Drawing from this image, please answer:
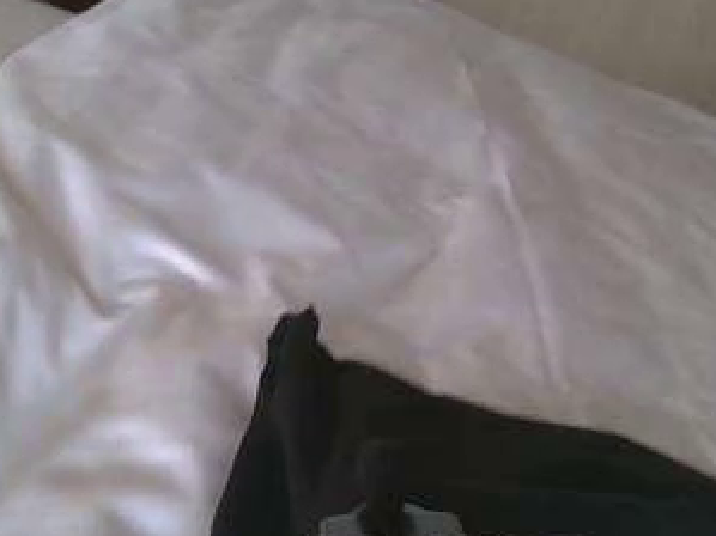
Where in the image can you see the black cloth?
[544,460]

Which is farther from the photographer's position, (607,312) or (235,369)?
(607,312)

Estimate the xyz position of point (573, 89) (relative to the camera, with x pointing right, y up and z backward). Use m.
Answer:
(0.291, 0.241, -1.304)

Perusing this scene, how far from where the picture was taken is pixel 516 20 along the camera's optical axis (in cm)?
355.3

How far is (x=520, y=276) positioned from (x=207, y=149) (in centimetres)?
21.9

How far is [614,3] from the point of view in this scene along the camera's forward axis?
353.9cm

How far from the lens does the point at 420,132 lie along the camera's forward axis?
860mm

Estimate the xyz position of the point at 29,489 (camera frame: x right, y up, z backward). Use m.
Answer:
(-0.116, -0.079, -0.329)

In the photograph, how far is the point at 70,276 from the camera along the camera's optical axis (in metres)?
0.454

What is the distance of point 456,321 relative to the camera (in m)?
0.540

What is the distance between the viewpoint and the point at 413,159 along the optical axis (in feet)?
2.600

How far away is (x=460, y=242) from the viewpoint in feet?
2.107

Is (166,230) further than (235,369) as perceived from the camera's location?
Yes

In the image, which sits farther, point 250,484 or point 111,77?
point 111,77

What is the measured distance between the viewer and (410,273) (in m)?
0.576

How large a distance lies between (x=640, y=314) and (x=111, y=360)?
0.380m

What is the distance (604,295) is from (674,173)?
45.6cm

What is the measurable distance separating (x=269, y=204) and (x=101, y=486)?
0.911 ft
